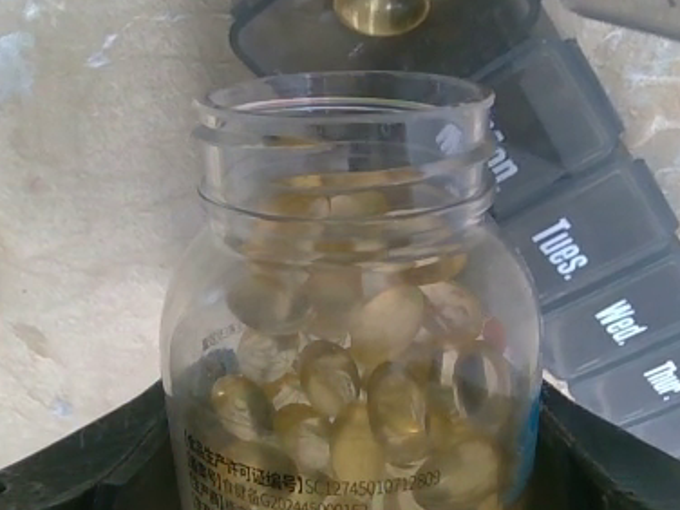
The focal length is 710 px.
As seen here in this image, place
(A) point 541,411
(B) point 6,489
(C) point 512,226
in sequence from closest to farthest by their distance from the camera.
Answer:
(B) point 6,489, (A) point 541,411, (C) point 512,226

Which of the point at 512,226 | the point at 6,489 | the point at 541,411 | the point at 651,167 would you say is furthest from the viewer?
the point at 651,167

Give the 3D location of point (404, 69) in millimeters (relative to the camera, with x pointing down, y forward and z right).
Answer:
(-30, 116, 10)

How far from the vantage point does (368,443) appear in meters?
0.084

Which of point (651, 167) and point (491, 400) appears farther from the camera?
point (651, 167)

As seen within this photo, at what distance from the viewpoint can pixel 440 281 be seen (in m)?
0.090

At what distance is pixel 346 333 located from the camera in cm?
8.5

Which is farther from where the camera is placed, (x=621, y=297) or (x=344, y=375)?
(x=621, y=297)

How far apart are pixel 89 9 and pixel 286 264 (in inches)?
2.41

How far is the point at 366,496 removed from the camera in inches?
3.33

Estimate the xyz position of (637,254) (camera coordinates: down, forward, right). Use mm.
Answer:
(0, 132, 56)

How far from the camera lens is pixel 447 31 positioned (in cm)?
11.0

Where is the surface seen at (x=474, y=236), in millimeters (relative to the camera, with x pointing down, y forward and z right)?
(-3, 95, 18)

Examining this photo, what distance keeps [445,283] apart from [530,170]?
0.119 feet

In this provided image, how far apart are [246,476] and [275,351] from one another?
0.016 m

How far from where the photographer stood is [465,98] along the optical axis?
3.83 inches

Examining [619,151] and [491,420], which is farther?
[619,151]

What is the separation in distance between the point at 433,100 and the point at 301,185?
0.076 feet

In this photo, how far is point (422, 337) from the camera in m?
0.087

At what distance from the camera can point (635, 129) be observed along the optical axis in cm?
14.0

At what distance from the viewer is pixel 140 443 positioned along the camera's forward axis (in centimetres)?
9.0

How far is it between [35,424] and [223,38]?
0.137 meters
